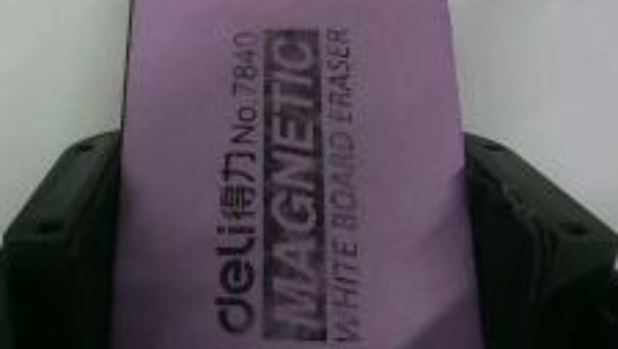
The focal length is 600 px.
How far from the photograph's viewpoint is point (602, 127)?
0.397 ft

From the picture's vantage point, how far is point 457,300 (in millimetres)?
79

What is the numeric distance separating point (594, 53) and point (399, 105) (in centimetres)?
6.0

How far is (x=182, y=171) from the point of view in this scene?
0.08m

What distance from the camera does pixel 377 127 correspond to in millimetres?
85

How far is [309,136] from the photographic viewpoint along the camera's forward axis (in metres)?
0.08

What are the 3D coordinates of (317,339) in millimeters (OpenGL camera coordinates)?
(1, -20, -75)

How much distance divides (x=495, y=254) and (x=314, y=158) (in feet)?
0.08

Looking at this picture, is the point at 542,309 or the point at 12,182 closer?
the point at 542,309

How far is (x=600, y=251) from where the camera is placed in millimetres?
69

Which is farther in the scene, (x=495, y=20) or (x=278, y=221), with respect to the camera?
(x=495, y=20)

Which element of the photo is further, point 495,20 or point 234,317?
point 495,20

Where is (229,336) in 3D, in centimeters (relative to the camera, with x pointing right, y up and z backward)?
(-1.0, -2.0, -7.4)

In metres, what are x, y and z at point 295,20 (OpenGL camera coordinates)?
(-0.002, 0.023, -0.088)

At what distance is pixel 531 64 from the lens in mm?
125

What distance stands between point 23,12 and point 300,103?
0.285 ft

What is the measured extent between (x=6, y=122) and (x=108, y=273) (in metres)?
0.07

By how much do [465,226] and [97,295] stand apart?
0.05m

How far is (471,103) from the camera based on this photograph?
0.12 metres

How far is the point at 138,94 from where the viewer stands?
83mm
